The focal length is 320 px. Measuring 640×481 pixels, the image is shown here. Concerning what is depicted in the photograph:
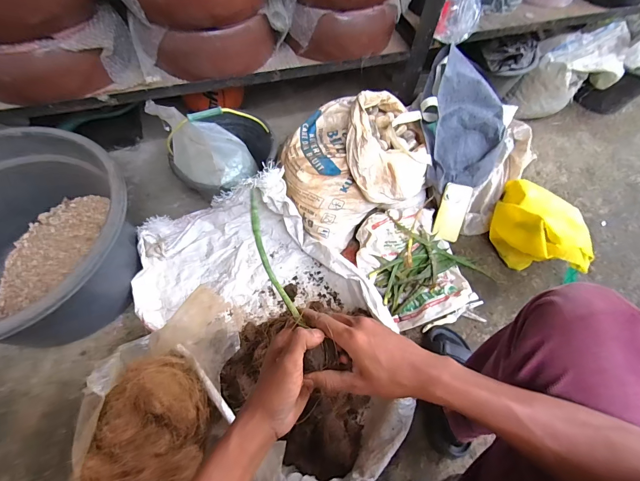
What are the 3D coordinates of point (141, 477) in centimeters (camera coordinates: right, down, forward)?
(-29.8, 39.5, 53.3)

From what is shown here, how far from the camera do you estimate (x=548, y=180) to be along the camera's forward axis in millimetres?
1060

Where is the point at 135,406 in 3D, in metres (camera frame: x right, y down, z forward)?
(-0.349, 0.313, 0.604)

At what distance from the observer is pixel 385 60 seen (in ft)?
2.847

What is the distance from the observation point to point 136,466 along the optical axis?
509 millimetres

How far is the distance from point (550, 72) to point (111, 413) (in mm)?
1462

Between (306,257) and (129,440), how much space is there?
1.811 feet

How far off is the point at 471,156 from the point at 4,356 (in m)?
1.272

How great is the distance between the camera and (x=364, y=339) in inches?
12.82

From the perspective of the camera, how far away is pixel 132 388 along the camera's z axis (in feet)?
2.003

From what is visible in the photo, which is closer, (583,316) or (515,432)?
(515,432)

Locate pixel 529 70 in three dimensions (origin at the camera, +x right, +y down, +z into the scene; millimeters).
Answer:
(680, -550, 1034)

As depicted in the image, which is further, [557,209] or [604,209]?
[604,209]

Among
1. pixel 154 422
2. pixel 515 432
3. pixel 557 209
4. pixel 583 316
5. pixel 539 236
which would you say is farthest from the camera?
pixel 557 209

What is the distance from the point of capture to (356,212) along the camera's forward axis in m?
0.862

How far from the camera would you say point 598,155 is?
3.627ft

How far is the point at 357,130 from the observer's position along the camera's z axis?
0.769m

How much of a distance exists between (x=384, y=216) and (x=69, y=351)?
85.4 centimetres

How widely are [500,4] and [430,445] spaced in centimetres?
118.2

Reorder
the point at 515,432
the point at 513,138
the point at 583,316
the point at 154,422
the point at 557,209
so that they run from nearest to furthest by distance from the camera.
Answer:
the point at 515,432 → the point at 583,316 → the point at 154,422 → the point at 557,209 → the point at 513,138

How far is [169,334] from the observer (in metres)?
0.723

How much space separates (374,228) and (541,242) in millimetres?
394

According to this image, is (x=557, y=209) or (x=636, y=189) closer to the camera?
(x=557, y=209)
